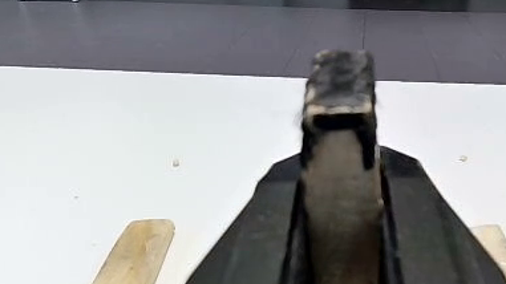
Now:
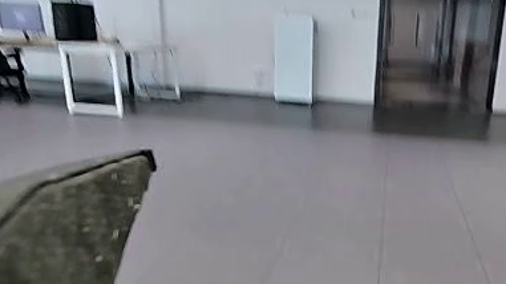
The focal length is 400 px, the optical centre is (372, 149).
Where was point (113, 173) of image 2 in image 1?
on the gripper
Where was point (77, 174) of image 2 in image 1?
on the gripper
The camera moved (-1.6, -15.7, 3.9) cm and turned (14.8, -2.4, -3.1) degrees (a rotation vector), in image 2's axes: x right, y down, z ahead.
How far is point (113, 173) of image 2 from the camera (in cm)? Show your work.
In image 1: it moves with the camera, so can't triangulate
Estimated depth ~ 8.5 cm
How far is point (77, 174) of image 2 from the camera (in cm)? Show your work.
In image 1: it moves with the camera, so can't triangulate
Estimated depth ~ 7.6 cm
